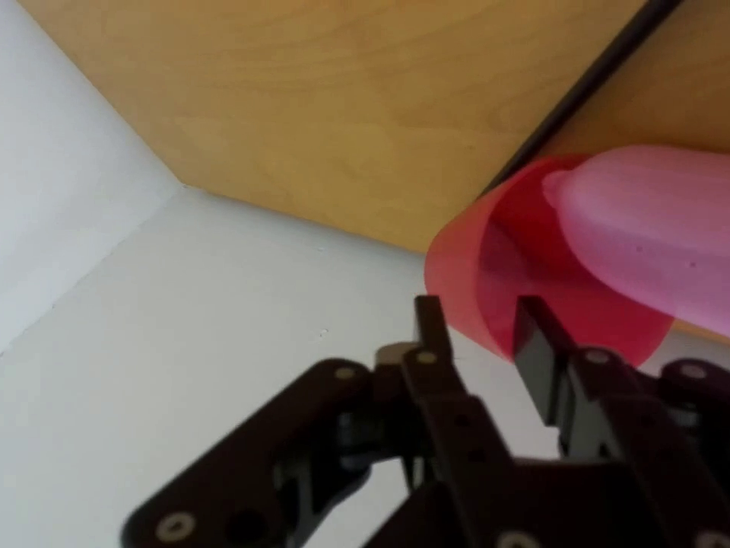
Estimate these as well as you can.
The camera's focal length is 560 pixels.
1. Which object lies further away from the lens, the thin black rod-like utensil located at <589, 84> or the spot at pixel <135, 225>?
The spot at pixel <135, 225> is the farther one.
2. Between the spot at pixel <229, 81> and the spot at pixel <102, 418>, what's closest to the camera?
The spot at pixel <229, 81> sits closer.
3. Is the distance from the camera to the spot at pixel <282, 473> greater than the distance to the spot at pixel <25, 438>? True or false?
false
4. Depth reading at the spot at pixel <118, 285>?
About 594 millimetres.
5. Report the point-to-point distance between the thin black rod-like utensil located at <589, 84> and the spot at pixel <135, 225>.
I'd say 612 millimetres.
